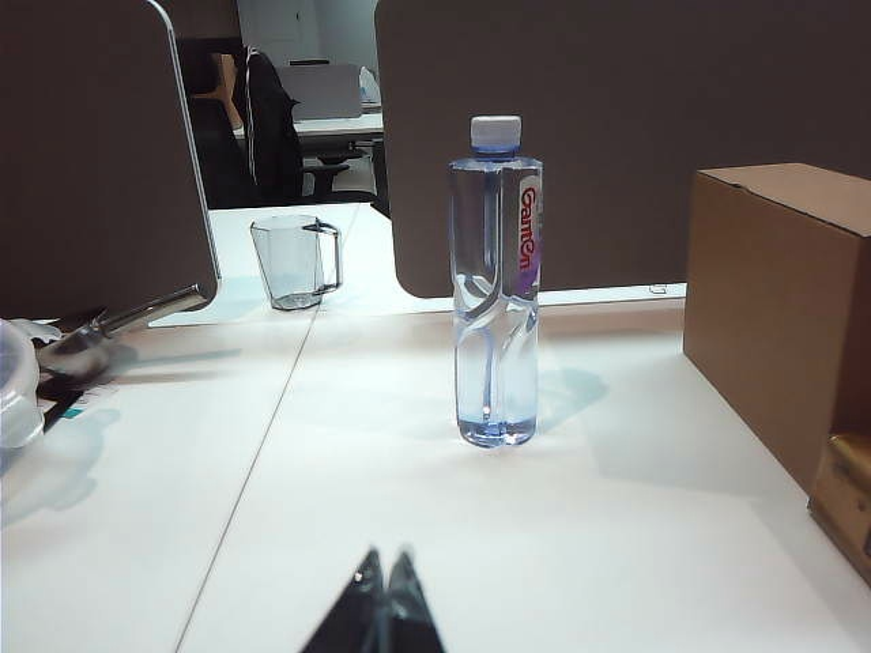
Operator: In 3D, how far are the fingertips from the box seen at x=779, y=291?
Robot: 398 mm
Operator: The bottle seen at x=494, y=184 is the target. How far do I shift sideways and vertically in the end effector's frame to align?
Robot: right: 36 mm / down: 30 mm
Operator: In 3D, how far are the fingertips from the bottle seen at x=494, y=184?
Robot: 326 mm
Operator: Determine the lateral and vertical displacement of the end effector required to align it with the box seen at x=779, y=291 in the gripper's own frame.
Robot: right: 227 mm / down: 100 mm
